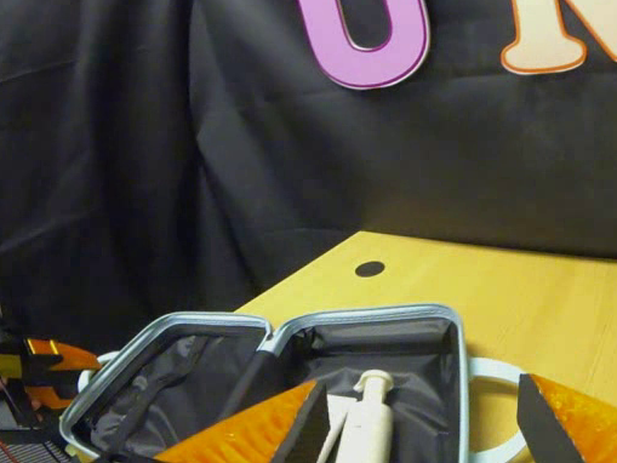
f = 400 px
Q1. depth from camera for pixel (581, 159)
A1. Close to 44.6 centimetres.

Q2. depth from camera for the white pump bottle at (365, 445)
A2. Close to 30.6 centimetres.

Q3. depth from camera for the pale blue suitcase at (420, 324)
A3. Close to 44.1 centimetres.

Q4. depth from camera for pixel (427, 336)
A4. Close to 43.5 centimetres.

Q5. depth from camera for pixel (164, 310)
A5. Close to 100.1 centimetres.

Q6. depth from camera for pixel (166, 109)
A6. Close to 92.2 centimetres.

